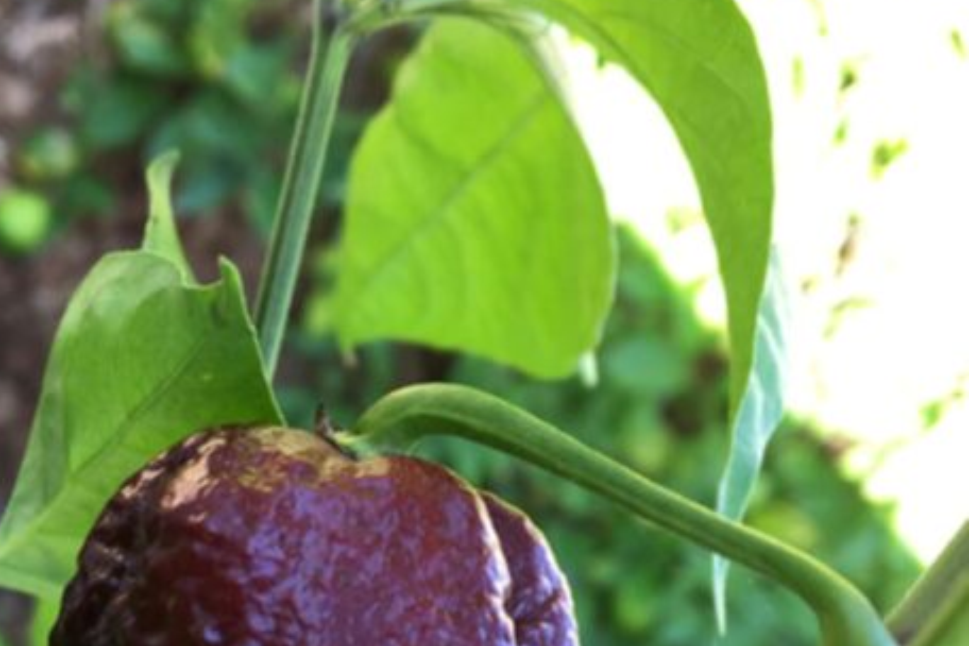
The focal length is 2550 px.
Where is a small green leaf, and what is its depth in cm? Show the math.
Pixel: (755, 415)
Opposite edges: (717, 623), (776, 249)
Size in pixels = √((776 − 717)² + (623 − 249)²) = 379 px
Real size ≈ 3.3 cm
Distance from the camera = focal length × real size ÷ size in pixels = 2550 × 3.3 ÷ 379 = 22.2 cm
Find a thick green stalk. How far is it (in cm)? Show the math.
Pixel: (653, 504)
Opposite edges: (402, 389), (895, 644)
Size in pixels = √((895 − 402)² + (644 − 389)²) = 555 px
Real size ≈ 4.3 cm
Distance from the camera = focal length × real size ÷ size in pixels = 2550 × 4.3 ÷ 555 = 19.8 cm
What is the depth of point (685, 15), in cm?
22.7
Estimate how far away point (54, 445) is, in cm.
23.6
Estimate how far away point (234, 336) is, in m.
0.216
